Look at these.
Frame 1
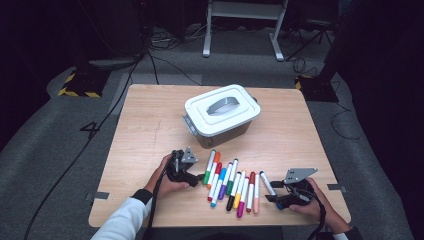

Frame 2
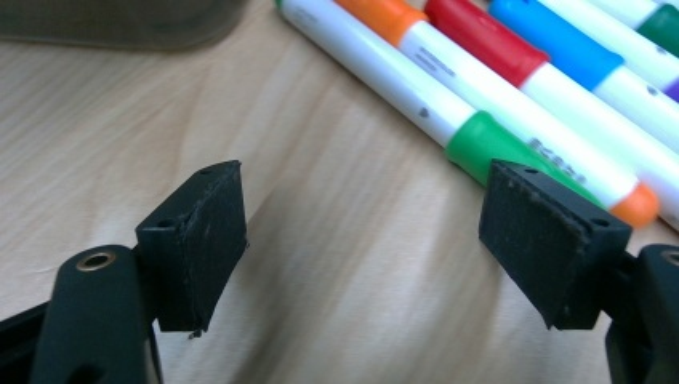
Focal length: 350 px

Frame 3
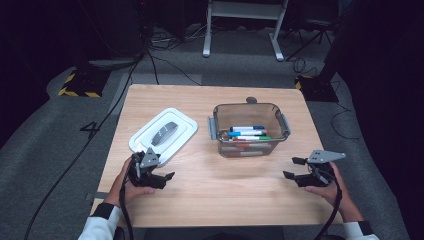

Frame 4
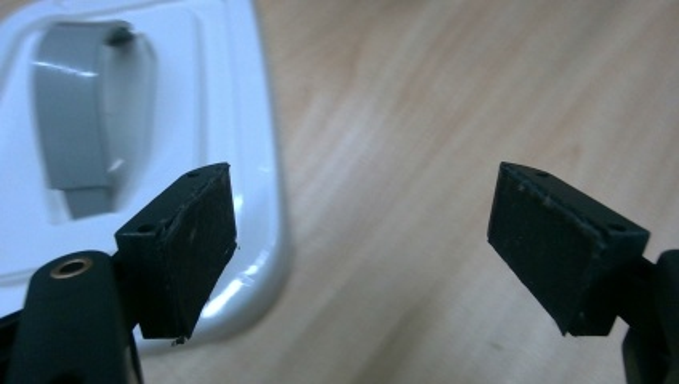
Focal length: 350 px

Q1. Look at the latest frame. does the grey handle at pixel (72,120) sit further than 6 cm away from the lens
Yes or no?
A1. yes

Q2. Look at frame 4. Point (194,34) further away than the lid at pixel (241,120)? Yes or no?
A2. yes

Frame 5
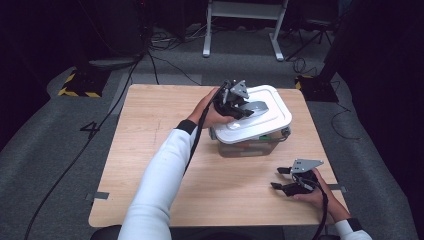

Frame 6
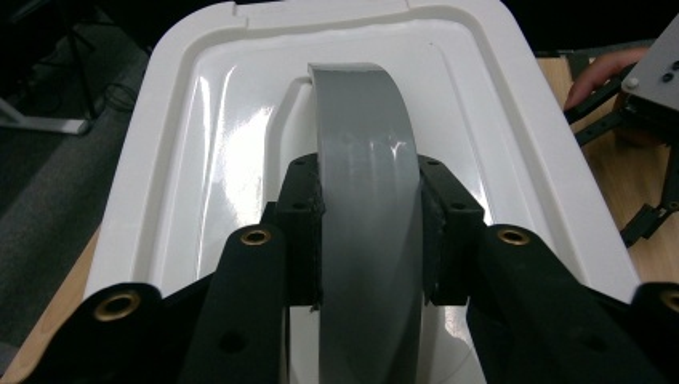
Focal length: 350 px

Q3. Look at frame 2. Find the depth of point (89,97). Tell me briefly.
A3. Maybe 12.3 cm.

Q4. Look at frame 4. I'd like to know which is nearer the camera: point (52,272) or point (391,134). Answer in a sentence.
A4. Point (52,272) is nearer the lens.

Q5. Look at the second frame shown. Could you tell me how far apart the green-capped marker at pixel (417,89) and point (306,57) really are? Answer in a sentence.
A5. They're about 4.6 cm apart.

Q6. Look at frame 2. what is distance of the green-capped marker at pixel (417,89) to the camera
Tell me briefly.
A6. About 11.1 cm.

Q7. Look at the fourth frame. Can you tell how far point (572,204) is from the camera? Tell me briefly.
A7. 7.5 cm, roughly.

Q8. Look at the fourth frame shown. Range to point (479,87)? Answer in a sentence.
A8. It's about 18.8 cm away.

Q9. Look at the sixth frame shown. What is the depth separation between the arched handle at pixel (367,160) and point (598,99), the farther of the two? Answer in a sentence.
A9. Depth difference is 16.3 cm.

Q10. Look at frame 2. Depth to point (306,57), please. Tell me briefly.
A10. Around 13.1 cm.

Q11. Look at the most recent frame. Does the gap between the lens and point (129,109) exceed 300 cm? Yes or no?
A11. no

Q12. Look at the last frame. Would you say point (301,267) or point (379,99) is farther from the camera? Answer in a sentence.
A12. That would be point (379,99).

